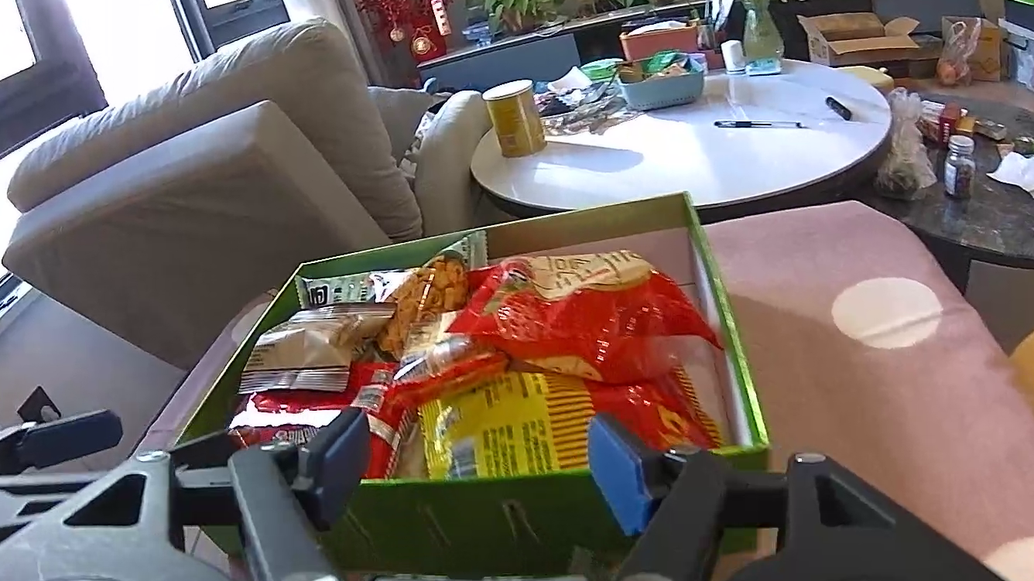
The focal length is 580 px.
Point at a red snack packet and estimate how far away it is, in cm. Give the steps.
Pixel: (603, 318)
Edge pixels: (449, 326), (699, 313)
Size in the image = √((699 - 449)² + (326 - 313)²) = 250 px
True size ≈ 11.8 cm
Depth = focal length · true size / size in the image = 580 · 11.8 / 250 = 27.4 cm
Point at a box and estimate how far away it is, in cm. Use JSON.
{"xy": [474, 528], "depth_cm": 21.1}
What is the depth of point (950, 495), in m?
0.173
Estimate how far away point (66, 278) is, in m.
0.668
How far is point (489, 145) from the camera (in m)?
1.062
